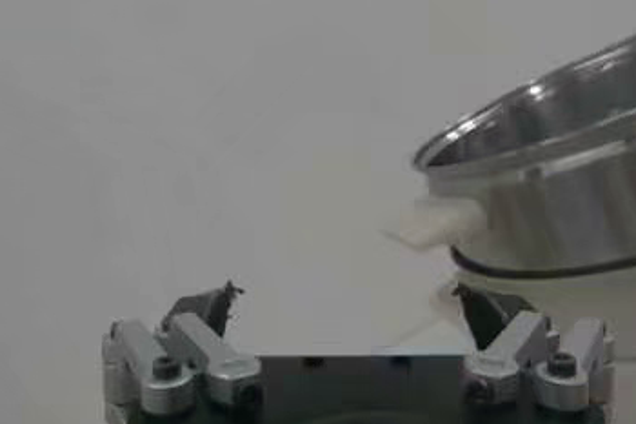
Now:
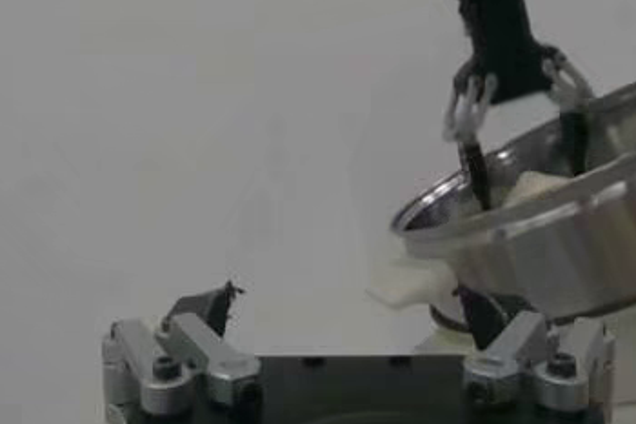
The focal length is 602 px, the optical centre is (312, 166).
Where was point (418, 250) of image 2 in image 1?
[443, 188]
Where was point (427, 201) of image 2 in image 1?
[452, 137]
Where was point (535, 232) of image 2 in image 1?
[574, 171]
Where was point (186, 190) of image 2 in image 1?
[195, 130]
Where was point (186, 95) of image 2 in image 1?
[195, 30]
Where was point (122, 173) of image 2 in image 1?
[129, 111]
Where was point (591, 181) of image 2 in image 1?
out of view
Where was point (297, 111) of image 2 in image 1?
[312, 50]
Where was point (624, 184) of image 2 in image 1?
out of view
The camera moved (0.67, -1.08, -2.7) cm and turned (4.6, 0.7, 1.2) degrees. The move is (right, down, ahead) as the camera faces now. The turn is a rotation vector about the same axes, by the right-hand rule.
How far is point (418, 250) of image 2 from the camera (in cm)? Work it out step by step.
Match in image 1: (443, 188)
Lens distortion: small
With the camera's turn undone = (443, 188) rotated by (-4.6, -0.7, -1.2) degrees = (437, 234)
Disparity in x = 437 - 418 = 19 px
Pixels from centre = 437 - 312 = 125 px
Depth = (focal length · move right - pixels from centre · move ahead) / disparity = (602 · 0.67 - 125 · (-2.7)) / 19 = (403.34 - (-337.5)) / 19 = 740.84 / 19 = 39.0 cm
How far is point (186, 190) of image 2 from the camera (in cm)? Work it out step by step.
Match in image 1: (195, 130)
Lens distortion: small
With the camera's turn undone = (195, 130) rotated by (-4.6, -0.7, -1.2) degrees = (187, 181)
Disparity in y = 181 - 190 = -9 px, too small to triangulate
Estimated depth ≈ 66.9 cm
